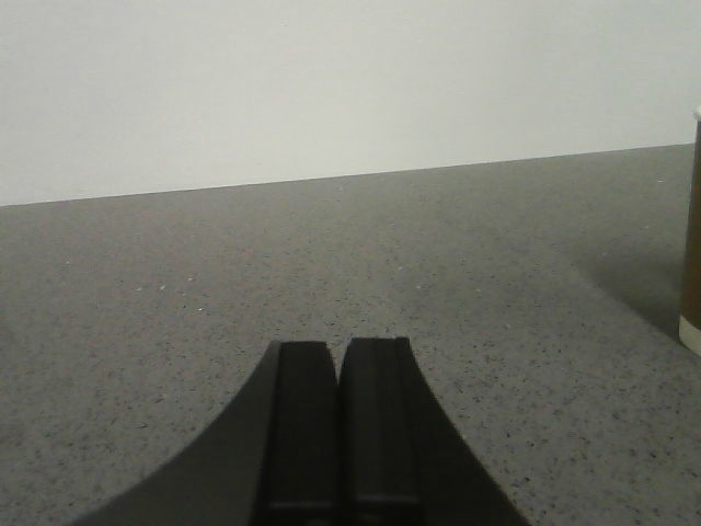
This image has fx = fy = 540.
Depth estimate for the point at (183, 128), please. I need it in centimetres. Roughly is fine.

63 centimetres or so.

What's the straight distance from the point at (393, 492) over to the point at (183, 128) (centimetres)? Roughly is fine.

Best guess: 61 centimetres.

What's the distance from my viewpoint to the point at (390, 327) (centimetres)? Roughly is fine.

Approximately 34 centimetres.

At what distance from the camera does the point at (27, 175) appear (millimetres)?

Estimated at 618 millimetres.

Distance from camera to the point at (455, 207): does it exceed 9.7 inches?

Yep

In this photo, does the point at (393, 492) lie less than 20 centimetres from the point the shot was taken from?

Yep

